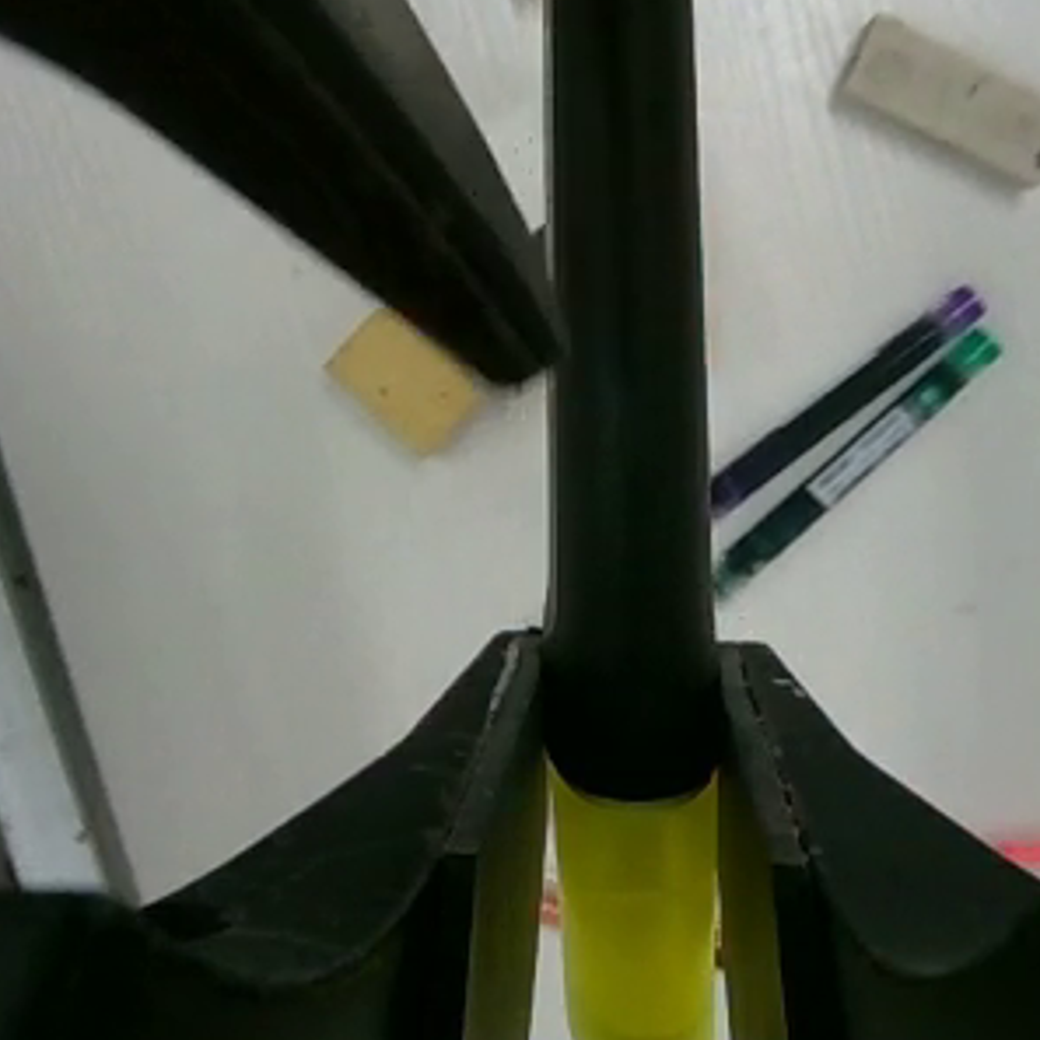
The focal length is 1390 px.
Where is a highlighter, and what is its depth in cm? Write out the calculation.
Location: (628, 649)
Opposite edges: (553, 526), (710, 519)
Apparent size = sqrt((710 - 553)**2 + (526 - 519)**2) = 157 px
True size ~ 1.4 cm
Distance from the camera = focal length * true size / apparent size = 1390 * 1.4 / 157 = 12.4 cm
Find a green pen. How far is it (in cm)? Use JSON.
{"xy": [894, 425], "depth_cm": 34.2}
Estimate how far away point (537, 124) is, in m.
0.309
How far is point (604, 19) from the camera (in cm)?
11.4
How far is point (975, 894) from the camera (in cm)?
7.7
